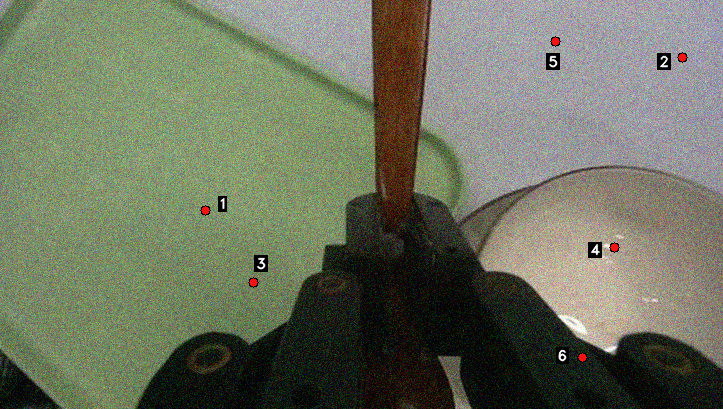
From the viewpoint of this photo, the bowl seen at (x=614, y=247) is 16.6 centimeters away.
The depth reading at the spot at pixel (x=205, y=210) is 25.1 centimeters.
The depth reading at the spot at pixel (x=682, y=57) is 21.7 centimeters.
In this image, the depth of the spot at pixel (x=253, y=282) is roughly 23.7 centimeters.
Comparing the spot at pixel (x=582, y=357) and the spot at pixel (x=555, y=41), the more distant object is the spot at pixel (x=555, y=41).
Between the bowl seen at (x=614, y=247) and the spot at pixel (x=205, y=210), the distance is 23.6 centimeters.
